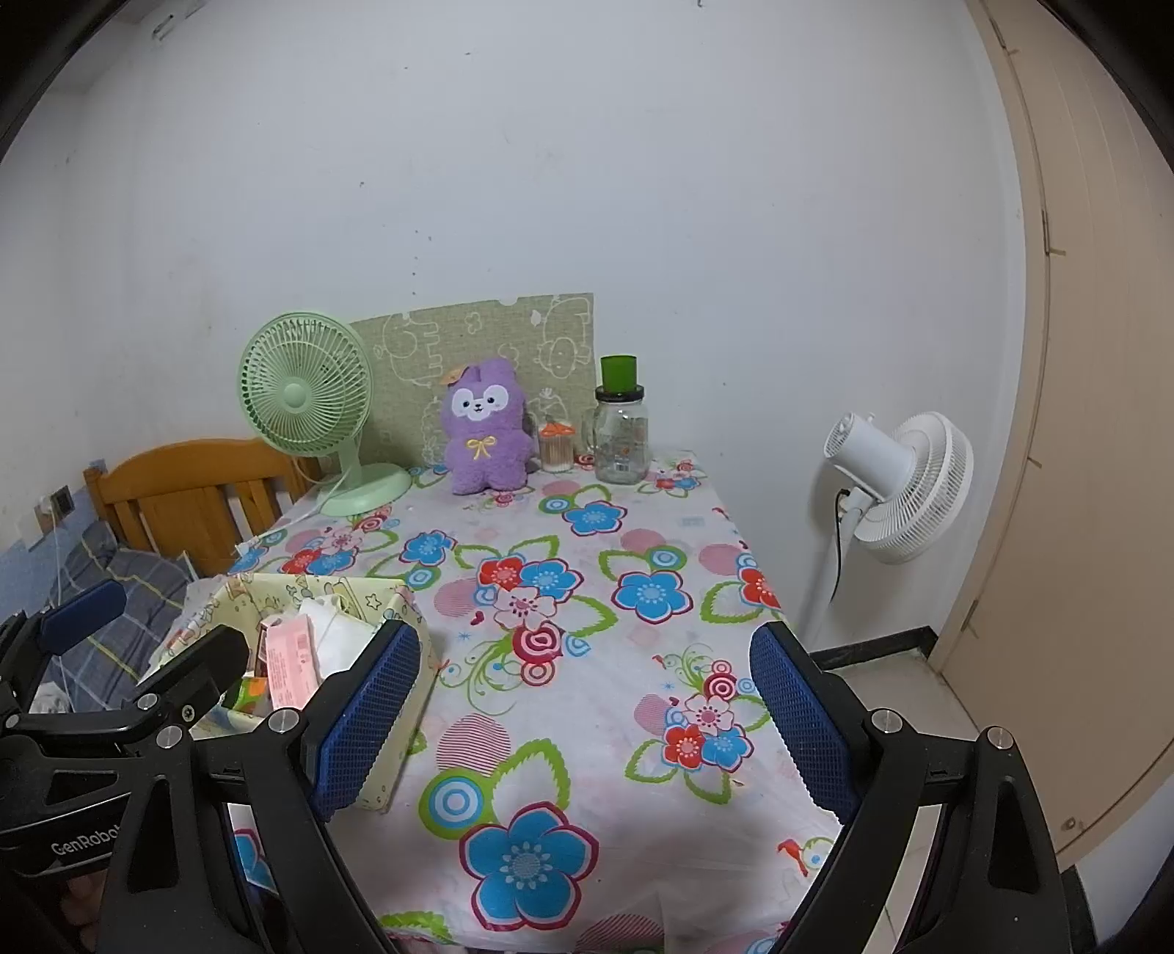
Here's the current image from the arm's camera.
<question>Would it be wrong to deny that the purple plush is to the right of the pink packet at <295, 680>, from the camera's perspective?</question>
<answer>Yes</answer>
<question>If air were blown at the pink packet at <295, 680> from the photo's middle outward, which way would the pink packet at <295, 680> be pushed, left or right?</question>
<answer>Left</answer>
<question>Under the convention that brightness falls off with distance from the lens in a depth image, which object shows up more dimly, the pink packet at <295, 680> or the purple plush?</question>
<answer>The purple plush</answer>
<question>After turning the picture upside down, would the pink packet at <295, 680> end up nearer the bottom edge than the purple plush?</question>
<answer>No</answer>
<question>Suppose a sound pulse were emitted from the camera. Which would it hit sooner, the pink packet at <295, 680> or the purple plush?</question>
<answer>The pink packet</answer>
